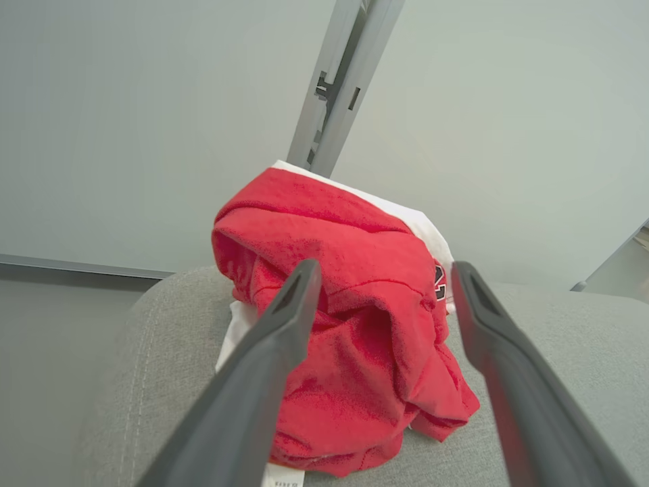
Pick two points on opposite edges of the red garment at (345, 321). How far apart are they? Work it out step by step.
Actual size ≈ 19.6 cm
Edges: (305, 176), (384, 461)
Size in the image = √((384 - 305)² + (461 - 176)²) = 296 px
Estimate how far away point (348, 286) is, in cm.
16.6
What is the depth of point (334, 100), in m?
0.519
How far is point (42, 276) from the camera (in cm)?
57.2
